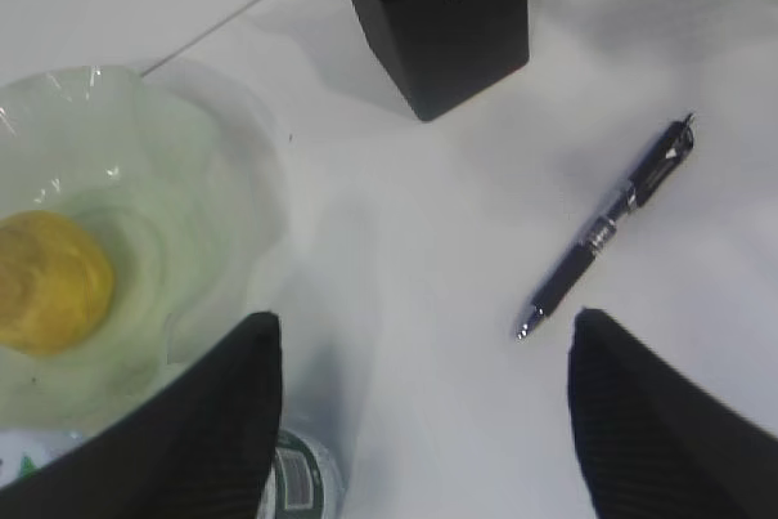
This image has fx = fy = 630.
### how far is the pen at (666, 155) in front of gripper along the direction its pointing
about 20.7 cm

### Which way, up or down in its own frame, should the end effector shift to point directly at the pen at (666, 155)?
down

